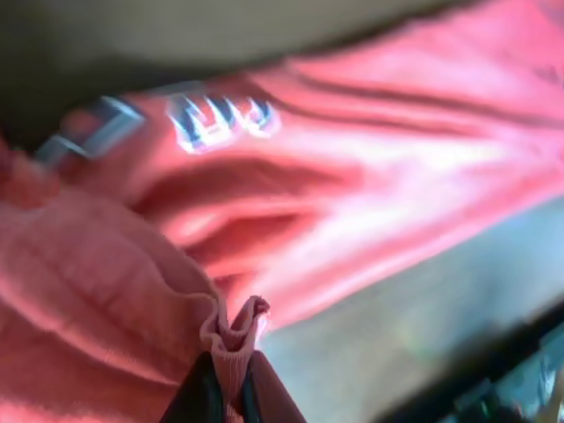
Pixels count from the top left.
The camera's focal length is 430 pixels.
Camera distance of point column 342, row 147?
10.0 in

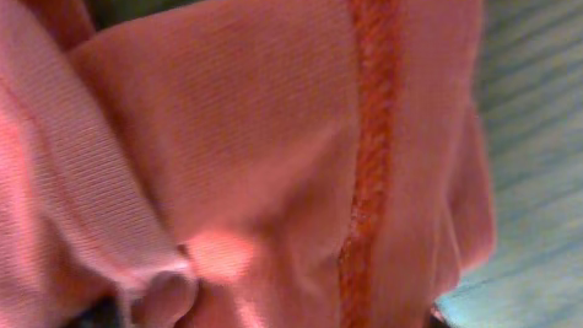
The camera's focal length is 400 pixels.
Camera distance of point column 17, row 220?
2.7 in

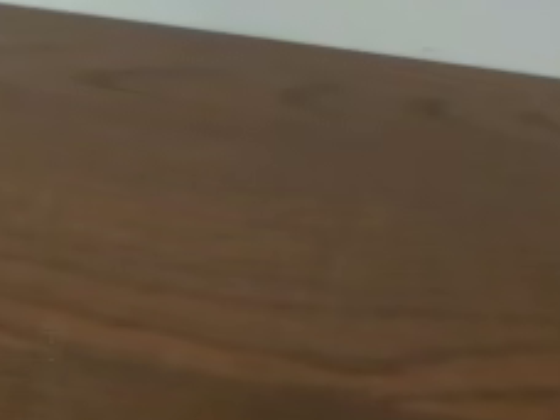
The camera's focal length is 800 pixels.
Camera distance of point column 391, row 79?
22.7 in

